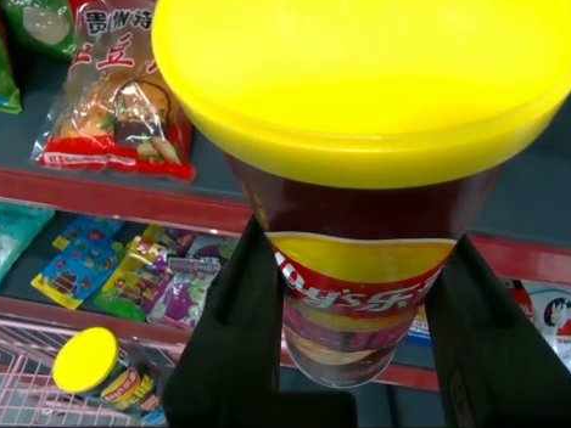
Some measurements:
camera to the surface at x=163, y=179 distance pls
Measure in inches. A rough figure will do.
17 inches
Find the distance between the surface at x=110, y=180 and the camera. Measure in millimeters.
441 millimeters
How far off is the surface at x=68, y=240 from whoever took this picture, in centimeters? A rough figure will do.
87 centimeters
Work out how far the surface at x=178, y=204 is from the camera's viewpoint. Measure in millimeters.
427 millimeters
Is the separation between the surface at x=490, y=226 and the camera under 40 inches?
Yep
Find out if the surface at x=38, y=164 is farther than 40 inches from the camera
Nope
